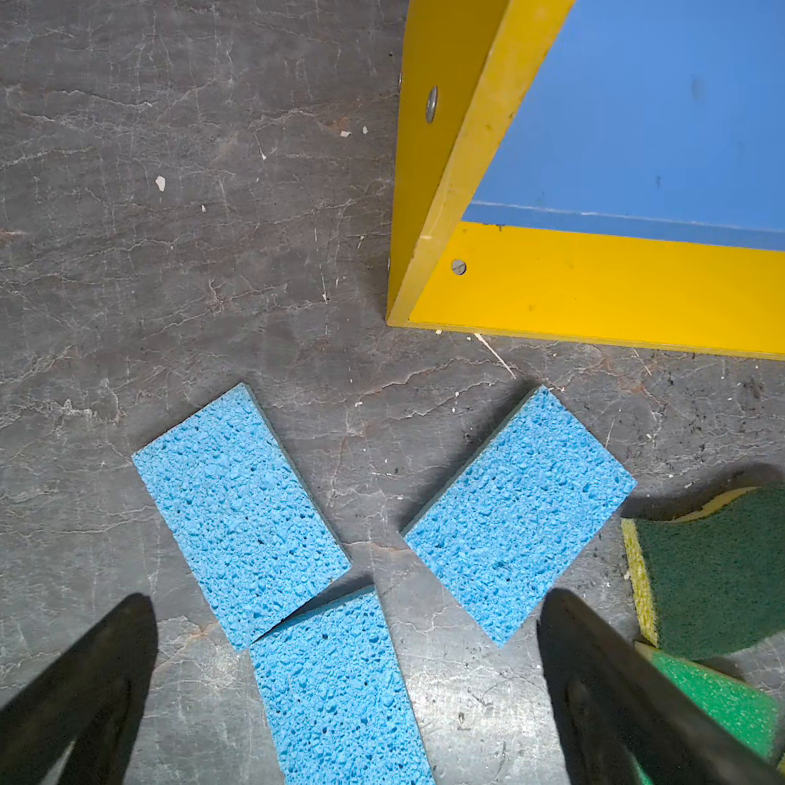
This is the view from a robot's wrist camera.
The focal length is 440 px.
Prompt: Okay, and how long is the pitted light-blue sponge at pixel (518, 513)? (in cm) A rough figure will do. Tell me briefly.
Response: around 12 cm

